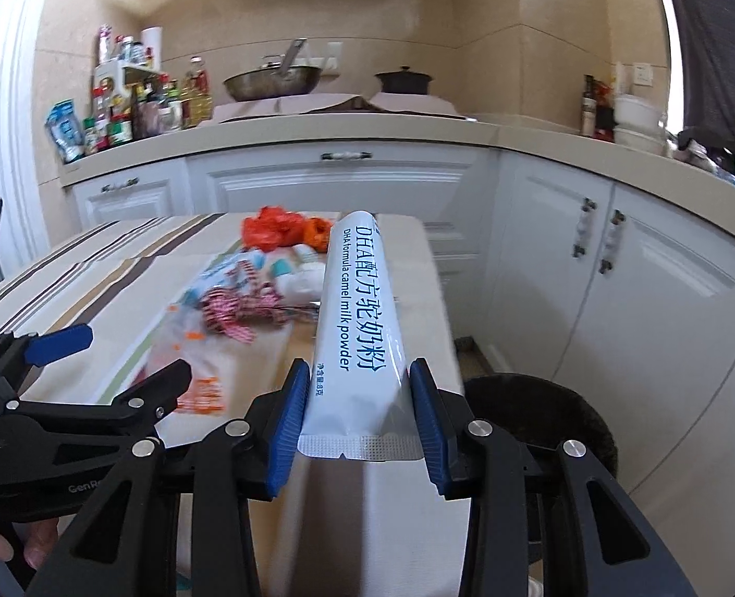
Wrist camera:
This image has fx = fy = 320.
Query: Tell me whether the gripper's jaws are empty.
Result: No, they hold a sachet.
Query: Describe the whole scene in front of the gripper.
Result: A gripper with blue pads holds a long white packet above a table with a striped cover in a kitchen. Plastic bags and other small items lie on the table, and a dark bin stands beside it. Behind are white cabinets and a counter with bottles, a wok and a black pot.
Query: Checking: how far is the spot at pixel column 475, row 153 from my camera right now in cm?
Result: 74.3 cm
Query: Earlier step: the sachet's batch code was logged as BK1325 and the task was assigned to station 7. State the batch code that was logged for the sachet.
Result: The logged batch code was BK1325.
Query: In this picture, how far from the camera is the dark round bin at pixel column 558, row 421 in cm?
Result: 39.6 cm
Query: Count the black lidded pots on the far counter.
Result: There is one black lidded pot on the far counter.
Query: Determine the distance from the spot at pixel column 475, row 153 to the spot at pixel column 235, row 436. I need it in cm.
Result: 84.8 cm
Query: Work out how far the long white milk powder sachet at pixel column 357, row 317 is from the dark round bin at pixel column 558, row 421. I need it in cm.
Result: 43.3 cm
